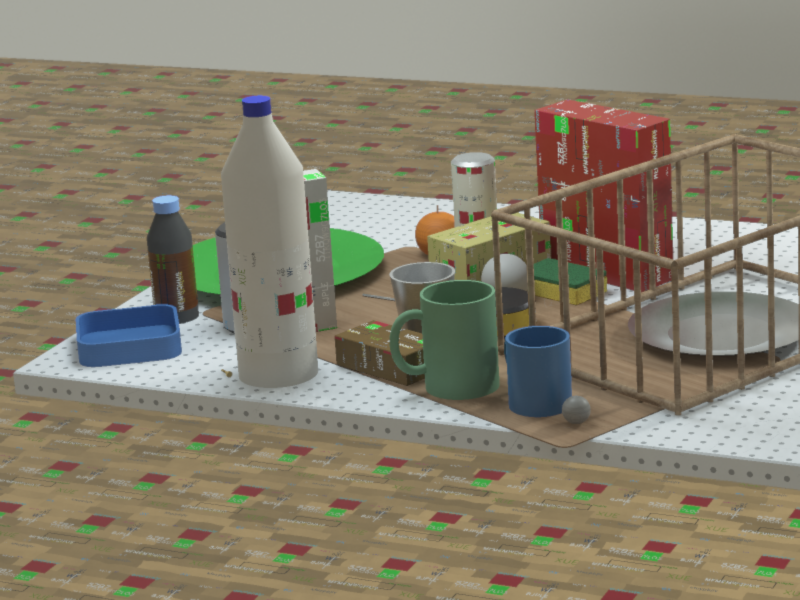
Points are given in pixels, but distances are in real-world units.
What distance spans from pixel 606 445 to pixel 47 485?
2546mm

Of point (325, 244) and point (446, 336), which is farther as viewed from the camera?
point (325, 244)

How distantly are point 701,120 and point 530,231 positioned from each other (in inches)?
179.12

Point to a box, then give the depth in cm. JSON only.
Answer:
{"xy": [596, 153], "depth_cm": 286.4}

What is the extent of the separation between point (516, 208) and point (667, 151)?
27.5 cm

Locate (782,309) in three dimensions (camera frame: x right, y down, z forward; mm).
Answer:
(430, 11, 2750)

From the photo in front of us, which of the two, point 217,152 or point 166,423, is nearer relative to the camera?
point 166,423

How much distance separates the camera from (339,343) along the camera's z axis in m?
2.689

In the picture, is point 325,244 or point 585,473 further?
point 585,473

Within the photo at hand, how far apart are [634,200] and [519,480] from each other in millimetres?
1927

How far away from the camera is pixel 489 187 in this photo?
9.713 feet

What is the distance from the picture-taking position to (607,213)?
113.28 inches

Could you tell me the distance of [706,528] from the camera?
4453 mm

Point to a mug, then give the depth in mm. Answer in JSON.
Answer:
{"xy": [454, 339], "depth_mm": 2561}

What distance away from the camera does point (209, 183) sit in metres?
6.772

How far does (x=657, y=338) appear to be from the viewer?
8.825ft

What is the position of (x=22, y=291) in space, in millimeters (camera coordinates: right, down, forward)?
(-922, -21, 5979)

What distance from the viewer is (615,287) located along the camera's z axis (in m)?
2.897

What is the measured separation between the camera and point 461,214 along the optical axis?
116.98 inches
